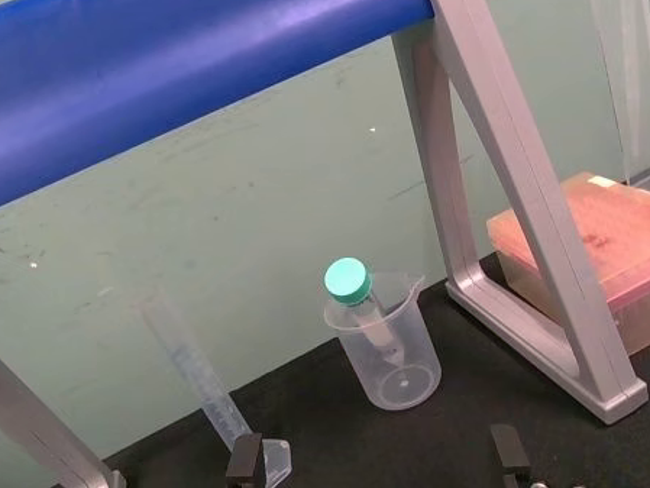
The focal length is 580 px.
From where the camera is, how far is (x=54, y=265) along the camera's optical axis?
2.180 ft

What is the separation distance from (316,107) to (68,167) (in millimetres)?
447

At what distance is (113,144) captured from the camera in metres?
0.243

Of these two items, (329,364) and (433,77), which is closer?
(433,77)

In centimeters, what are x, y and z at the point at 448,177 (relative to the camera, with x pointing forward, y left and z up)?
(34.7, -7.5, 4.1)

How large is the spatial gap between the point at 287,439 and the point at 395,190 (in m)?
0.413

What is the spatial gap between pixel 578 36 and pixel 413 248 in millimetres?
340

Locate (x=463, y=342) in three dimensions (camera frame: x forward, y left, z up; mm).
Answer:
(372, -91, -64)

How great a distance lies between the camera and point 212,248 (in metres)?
0.692

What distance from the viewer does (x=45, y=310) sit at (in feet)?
2.245

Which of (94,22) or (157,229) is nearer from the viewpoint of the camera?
(94,22)

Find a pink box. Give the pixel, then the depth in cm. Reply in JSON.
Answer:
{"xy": [613, 249], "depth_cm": 28.9}

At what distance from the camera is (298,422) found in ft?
1.240

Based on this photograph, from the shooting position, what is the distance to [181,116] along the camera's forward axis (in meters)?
0.245

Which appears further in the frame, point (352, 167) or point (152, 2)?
point (352, 167)

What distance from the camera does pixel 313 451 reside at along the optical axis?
1.147 ft

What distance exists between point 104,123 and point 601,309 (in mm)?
229

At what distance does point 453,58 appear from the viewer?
251mm
